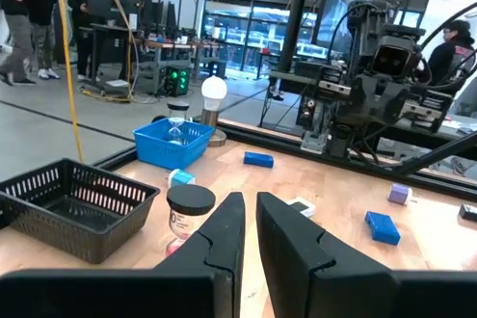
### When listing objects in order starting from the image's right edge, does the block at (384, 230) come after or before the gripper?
before

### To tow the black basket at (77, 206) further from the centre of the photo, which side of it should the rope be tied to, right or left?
left

